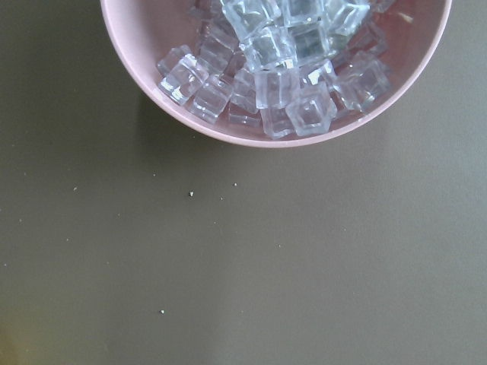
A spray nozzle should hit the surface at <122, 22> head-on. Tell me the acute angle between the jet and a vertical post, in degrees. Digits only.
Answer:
73
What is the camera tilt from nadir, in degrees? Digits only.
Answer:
3
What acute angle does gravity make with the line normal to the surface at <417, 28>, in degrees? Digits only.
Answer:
79
